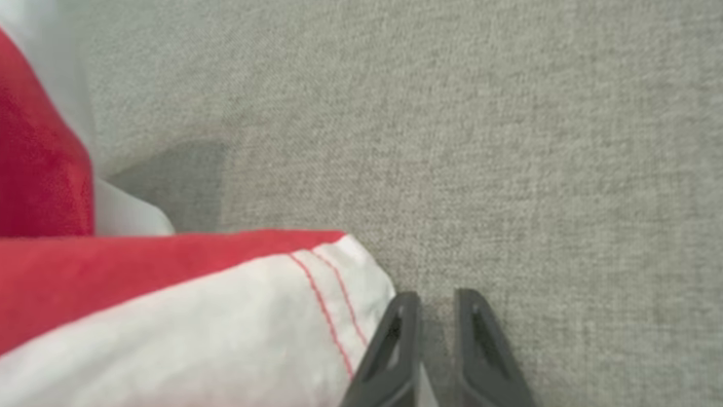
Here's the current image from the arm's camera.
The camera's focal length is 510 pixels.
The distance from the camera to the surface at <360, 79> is 5.8 inches.
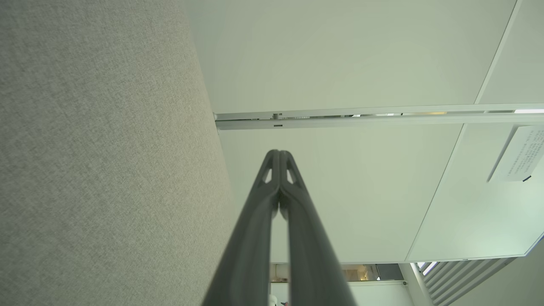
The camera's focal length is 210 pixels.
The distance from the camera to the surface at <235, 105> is 31.5 inches.
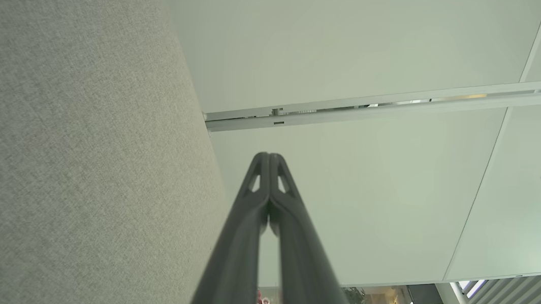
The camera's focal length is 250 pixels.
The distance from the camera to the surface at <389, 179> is 37.7 inches.
